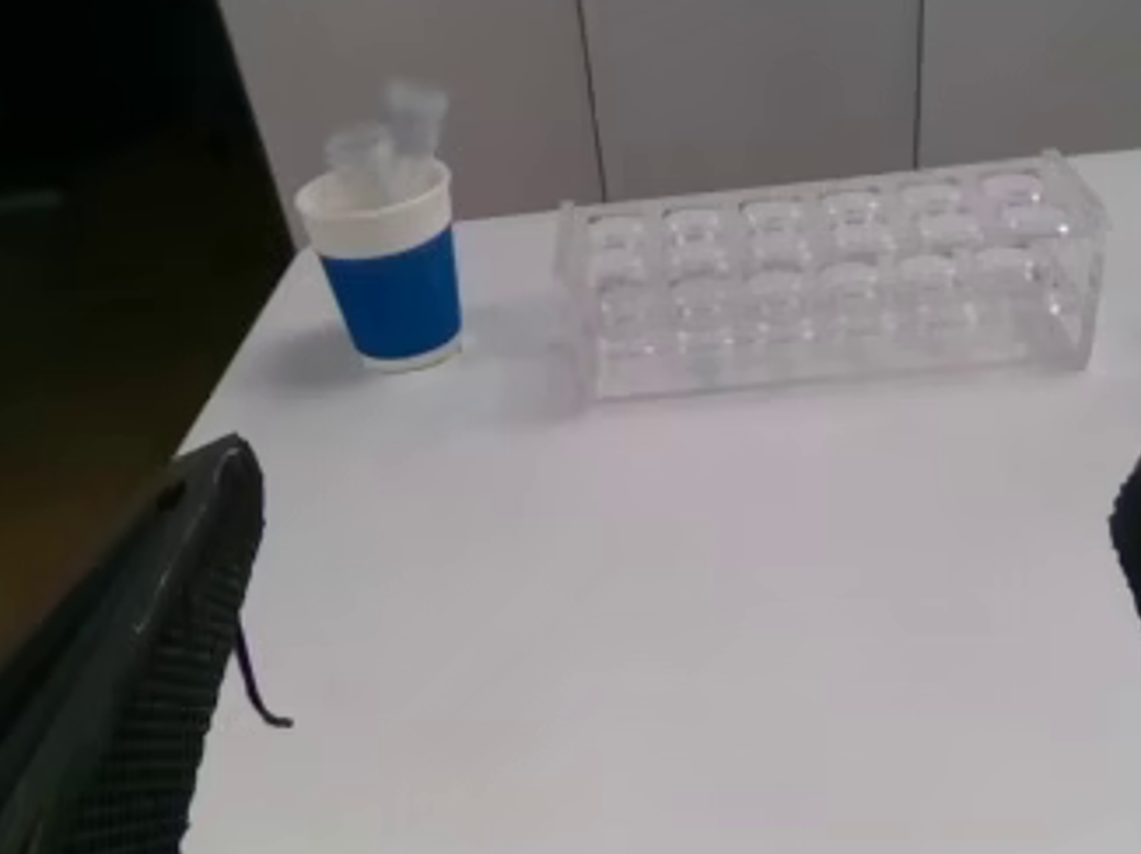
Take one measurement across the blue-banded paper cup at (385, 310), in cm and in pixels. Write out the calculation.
Actual span ≈ 8.4 cm
Endpoints: (374, 207), (392, 367)
Span in the image = √((392 - 374)² + (367 - 207)²) = 161 px
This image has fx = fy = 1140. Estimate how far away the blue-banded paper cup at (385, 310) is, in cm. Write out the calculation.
Distance = focal length · actual span / span in the image = 1140 · 8.4 / 161 = 59.5 cm
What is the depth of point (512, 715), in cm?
39.1
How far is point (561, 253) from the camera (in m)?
0.515
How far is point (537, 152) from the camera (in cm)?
141.7
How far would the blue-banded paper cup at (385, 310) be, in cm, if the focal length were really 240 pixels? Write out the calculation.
Distance = focal length · actual span / span in the image = 240 · 8.4 / 161 = 12.5 cm
